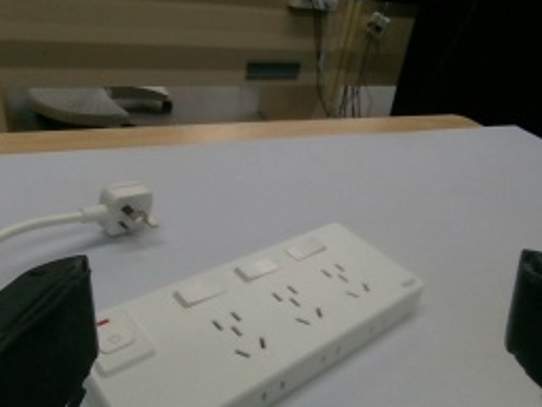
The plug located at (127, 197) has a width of 3 cm.
